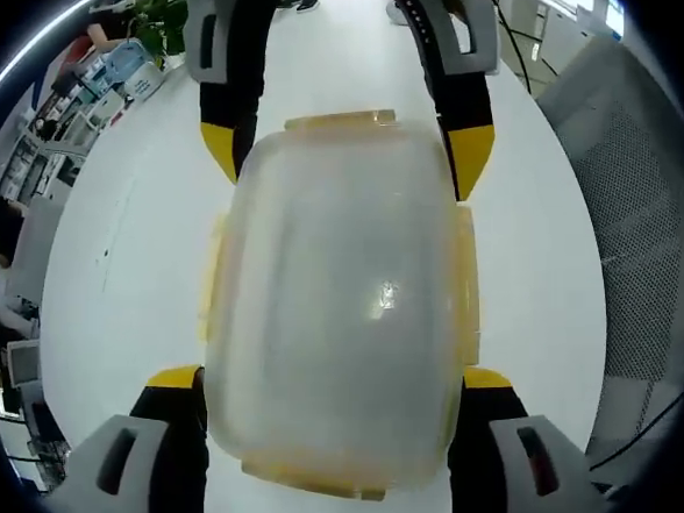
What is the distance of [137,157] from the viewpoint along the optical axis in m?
0.296

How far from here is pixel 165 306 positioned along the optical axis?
18.8 centimetres

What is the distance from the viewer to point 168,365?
0.558 ft

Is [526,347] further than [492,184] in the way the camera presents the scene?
No

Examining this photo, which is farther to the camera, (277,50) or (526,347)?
(277,50)

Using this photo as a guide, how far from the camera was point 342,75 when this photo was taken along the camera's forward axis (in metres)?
0.243

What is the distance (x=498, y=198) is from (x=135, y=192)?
44.4 cm

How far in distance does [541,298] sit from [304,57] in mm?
413

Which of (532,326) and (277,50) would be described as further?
(277,50)

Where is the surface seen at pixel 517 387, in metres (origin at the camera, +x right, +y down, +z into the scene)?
(0.122, 0.092, 0.121)

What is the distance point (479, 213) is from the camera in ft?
0.536

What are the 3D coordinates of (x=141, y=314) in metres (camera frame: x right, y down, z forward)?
(-0.214, 0.063, 0.193)

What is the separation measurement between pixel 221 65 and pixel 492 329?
21.0 cm

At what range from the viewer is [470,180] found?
0.329 feet

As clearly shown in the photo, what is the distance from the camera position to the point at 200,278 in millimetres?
188

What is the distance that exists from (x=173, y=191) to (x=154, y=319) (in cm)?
14.8

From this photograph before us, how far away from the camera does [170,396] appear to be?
2.39 inches

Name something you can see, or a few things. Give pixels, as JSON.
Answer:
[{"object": "clear plastic container", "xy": [339, 311]}, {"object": "white table", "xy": [109, 263]}, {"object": "green plant", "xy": [157, 8]}, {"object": "grey mesh chair", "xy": [646, 207]}]
